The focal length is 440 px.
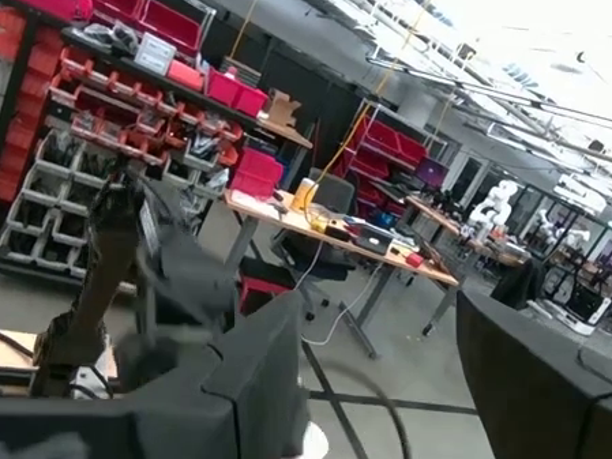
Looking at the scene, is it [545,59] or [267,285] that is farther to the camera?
[545,59]

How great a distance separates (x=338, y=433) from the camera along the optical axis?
229.9cm

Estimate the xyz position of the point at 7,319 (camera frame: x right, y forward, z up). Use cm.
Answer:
(-130.0, 199.4, -39.4)

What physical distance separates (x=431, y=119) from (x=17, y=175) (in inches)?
176.53

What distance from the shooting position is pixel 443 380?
335.6 centimetres

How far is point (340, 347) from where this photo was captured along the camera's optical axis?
3.13 meters

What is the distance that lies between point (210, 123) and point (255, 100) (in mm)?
259

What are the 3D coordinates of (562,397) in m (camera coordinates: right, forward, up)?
(0.037, 0.061, -0.024)

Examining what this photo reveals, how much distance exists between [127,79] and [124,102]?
0.12 metres

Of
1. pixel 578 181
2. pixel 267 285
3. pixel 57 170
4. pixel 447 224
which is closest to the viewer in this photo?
pixel 57 170

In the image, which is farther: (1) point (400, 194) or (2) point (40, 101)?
(1) point (400, 194)

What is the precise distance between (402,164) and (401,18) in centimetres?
168.6

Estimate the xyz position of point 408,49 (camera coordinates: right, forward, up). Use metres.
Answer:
(1.233, 5.208, 2.158)

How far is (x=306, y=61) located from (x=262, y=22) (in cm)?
64.1

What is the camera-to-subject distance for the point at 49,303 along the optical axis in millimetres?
2211

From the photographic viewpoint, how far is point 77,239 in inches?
88.84

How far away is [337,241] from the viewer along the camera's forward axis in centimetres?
267.8

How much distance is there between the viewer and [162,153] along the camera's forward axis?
224.2 cm

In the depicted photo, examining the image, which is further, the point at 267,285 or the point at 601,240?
the point at 601,240

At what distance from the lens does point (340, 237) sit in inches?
106.45

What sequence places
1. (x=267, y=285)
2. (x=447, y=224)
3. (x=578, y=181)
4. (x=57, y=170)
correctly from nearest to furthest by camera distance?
1. (x=57, y=170)
2. (x=267, y=285)
3. (x=447, y=224)
4. (x=578, y=181)

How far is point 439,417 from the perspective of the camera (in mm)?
2877

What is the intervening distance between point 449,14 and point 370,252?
3121 millimetres
